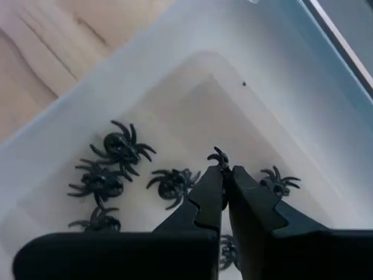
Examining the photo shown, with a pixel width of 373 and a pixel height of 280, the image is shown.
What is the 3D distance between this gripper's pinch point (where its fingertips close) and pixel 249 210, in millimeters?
36

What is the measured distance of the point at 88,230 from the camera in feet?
0.485

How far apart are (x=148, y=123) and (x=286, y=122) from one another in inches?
3.56

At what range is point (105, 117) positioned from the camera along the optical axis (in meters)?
0.152

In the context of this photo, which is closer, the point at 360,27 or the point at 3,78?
the point at 3,78

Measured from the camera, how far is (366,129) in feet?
0.579

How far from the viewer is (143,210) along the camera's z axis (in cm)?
15.3

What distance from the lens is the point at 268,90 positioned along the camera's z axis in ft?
0.539

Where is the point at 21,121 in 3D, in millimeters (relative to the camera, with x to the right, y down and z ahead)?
(-91, -10, 145)

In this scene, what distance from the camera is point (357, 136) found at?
0.175 m

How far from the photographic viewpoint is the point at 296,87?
6.60 inches

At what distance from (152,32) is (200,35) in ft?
0.099

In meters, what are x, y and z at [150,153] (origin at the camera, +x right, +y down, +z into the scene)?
(-0.021, 0.008, 0.153)

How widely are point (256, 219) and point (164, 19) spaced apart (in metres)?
0.136

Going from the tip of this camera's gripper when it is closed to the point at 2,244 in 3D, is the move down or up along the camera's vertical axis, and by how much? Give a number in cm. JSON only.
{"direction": "down", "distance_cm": 3.8}

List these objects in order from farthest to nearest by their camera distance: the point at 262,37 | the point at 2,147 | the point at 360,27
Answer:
the point at 360,27 → the point at 262,37 → the point at 2,147

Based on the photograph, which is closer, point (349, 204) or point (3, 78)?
point (3, 78)

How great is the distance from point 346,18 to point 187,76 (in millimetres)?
766

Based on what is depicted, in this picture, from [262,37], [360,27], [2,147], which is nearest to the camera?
[2,147]

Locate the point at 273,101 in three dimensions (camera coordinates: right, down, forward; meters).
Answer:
(0.058, -0.026, 0.164)

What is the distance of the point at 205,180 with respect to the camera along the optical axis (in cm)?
8.9

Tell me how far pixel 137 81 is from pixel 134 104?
0.57 inches

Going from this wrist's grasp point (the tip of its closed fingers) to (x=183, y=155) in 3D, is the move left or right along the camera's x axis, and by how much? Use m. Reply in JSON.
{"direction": "left", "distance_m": 0.020}

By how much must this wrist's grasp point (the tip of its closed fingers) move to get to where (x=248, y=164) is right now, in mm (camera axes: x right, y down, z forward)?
(22, -2, 54)

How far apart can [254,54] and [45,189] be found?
0.492 feet

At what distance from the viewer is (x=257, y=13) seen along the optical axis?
16.5 cm

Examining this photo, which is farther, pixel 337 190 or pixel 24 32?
pixel 337 190
